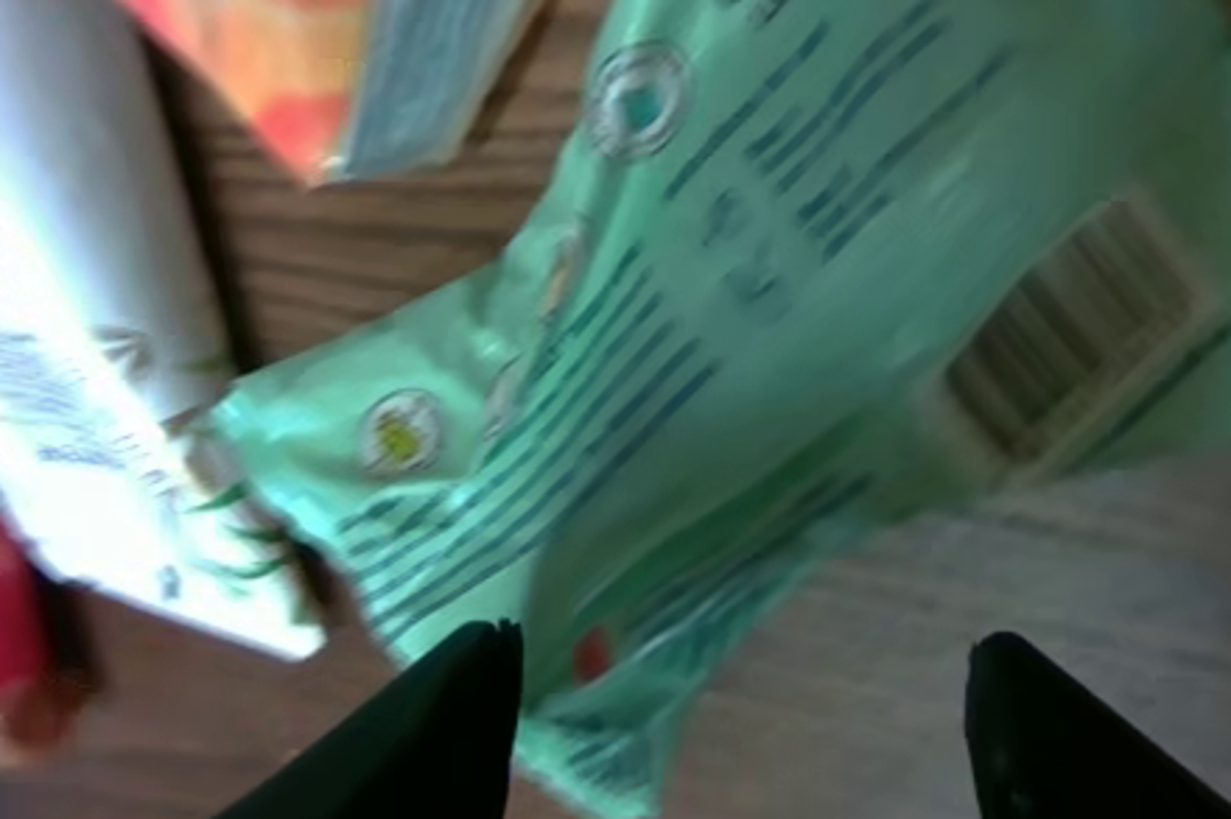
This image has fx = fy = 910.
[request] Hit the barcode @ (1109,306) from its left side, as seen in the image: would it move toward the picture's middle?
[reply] No
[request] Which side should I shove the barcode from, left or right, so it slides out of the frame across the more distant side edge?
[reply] Right
